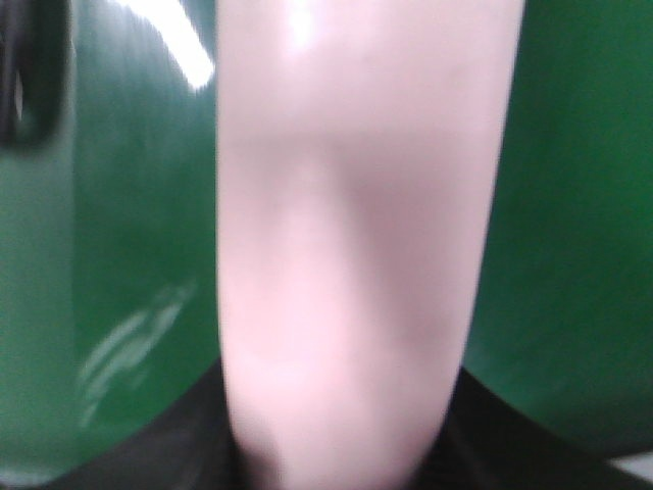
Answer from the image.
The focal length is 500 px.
> is the surface at (84, 397) further away than 4.2 in from cam
(yes/no)
Yes.
> Estimate the distance that separates the surface at (84, 397) and the surface at (221, 393). Use inches. No need to be exact.
Around 7 in.
> distance from the surface at (191, 51) to the surface at (301, 222)? Use inches. No need to be exact.
Around 5 in.
> Depth estimate for the surface at (77, 429), please. Use inches. No need to be exact.
Around 9 in.
> Distance between the surface at (77, 429) and the surface at (107, 398) please
Use inches. No need to be exact.
Around 1 in.
> Compute the depth of the surface at (107, 398) in camera coordinates. Use inches. No need to be exact.
Around 9 in.
